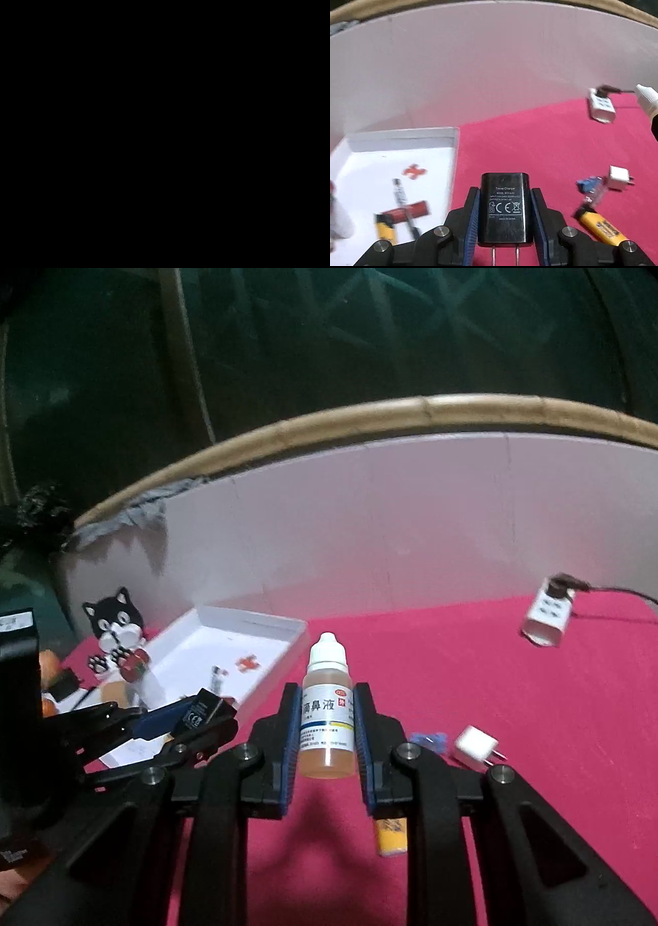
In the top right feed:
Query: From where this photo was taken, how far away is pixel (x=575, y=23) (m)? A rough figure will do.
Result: 0.40
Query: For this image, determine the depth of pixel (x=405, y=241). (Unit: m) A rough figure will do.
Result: 0.21
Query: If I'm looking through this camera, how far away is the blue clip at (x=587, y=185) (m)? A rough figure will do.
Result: 0.25
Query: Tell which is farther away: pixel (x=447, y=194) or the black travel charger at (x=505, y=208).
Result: pixel (x=447, y=194)
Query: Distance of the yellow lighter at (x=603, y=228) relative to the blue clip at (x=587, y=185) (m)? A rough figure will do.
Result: 0.07
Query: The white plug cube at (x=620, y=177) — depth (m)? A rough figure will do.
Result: 0.24
